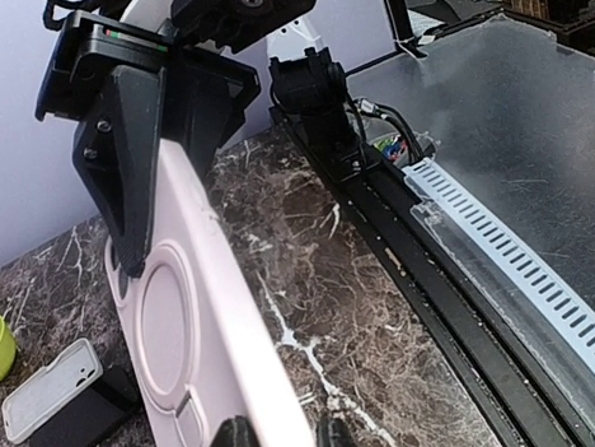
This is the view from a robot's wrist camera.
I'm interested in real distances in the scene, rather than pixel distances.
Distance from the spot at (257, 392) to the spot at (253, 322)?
0.021 m

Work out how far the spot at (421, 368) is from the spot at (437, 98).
0.430 m

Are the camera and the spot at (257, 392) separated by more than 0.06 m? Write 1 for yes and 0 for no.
1

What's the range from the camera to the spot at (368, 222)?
0.483 m

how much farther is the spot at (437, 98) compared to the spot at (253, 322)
0.505 m

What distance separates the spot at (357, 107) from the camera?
0.625 m

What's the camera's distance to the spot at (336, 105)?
0.545 m

